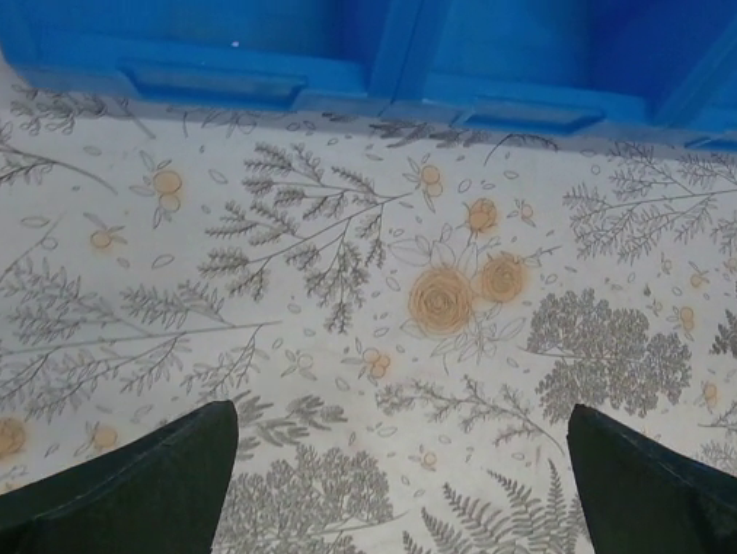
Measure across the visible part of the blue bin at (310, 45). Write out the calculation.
Actual span ≈ 15.1 cm
Edge pixels: (5, 54), (405, 54)
Span in pixels = 405 − 5 = 400 px
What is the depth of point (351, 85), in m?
0.25
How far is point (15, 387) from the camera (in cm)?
27.0
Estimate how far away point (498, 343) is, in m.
0.34
